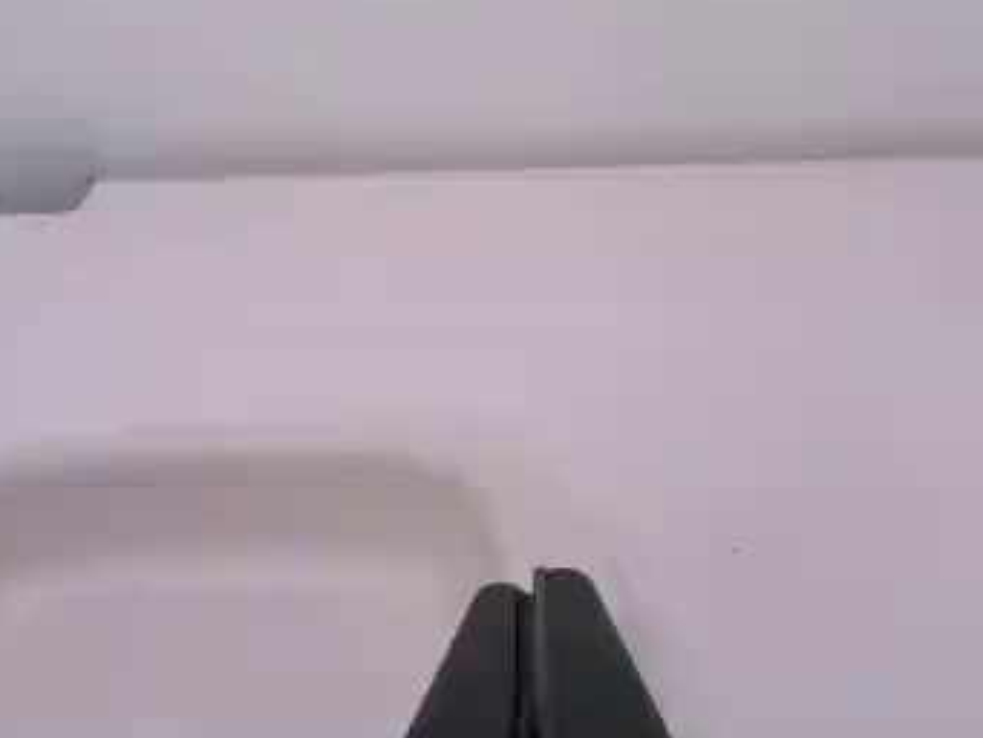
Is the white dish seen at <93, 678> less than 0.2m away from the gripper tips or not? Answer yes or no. no
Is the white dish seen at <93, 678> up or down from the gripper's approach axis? down
